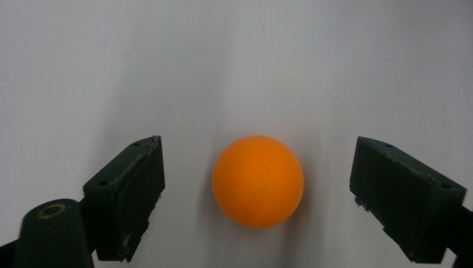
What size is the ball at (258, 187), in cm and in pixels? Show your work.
Real size ≈ 4.0 cm
Endpoints: (258, 135), (258, 228)
Apparent size = 228 − 135 = 93 px
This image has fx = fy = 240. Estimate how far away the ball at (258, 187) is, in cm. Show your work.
Distance = focal length × real size ÷ apparent size = 240 × 4.0 ÷ 93 = 10.3 cm
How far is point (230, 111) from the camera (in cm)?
14.4
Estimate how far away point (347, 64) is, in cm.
14.1
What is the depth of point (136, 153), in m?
0.082
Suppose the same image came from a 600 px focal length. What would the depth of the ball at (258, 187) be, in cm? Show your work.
Distance = focal length × real size ÷ apparent size = 600 × 4.0 ÷ 93 = 25.8 cm
